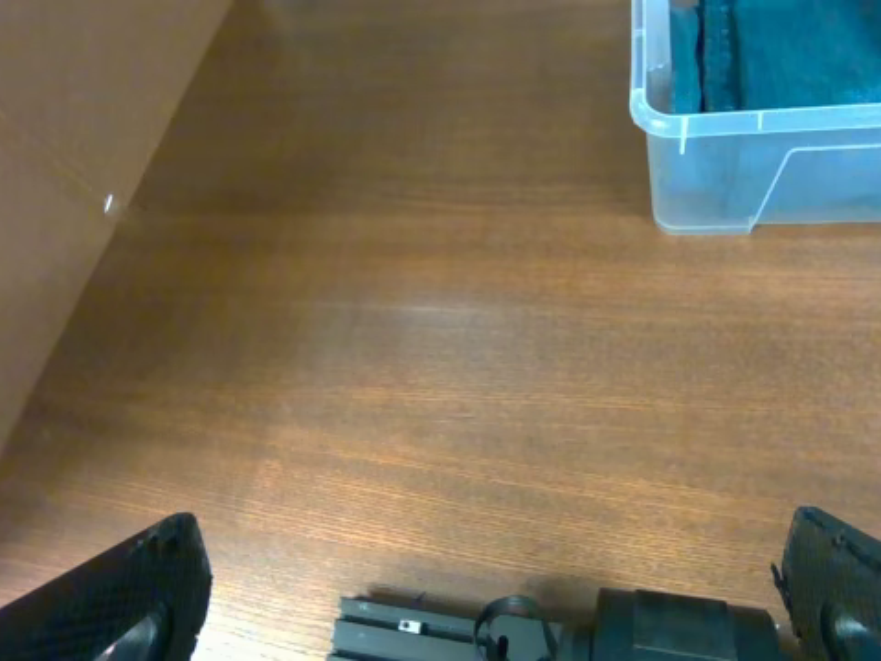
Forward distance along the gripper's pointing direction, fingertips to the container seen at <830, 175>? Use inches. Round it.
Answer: Approx. 12 in.
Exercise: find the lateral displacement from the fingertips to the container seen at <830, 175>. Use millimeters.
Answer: It's 207 mm right.
